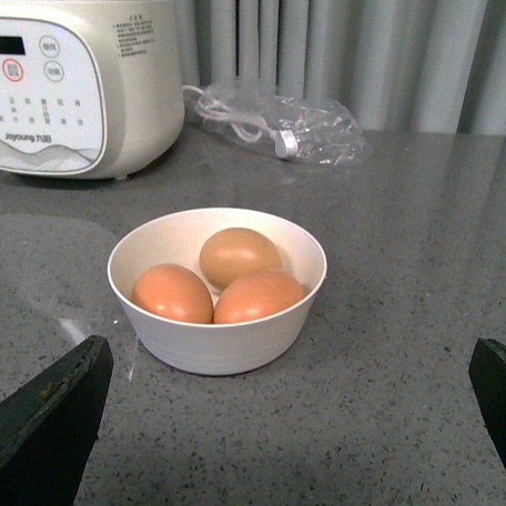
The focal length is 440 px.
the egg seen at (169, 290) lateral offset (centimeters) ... 4.8 left
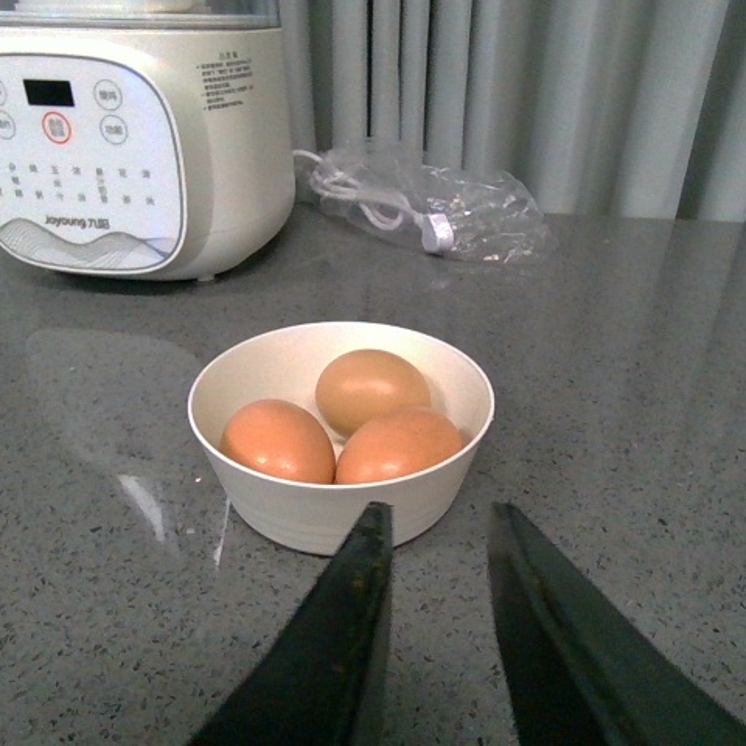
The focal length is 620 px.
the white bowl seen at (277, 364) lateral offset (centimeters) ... 5.5 left
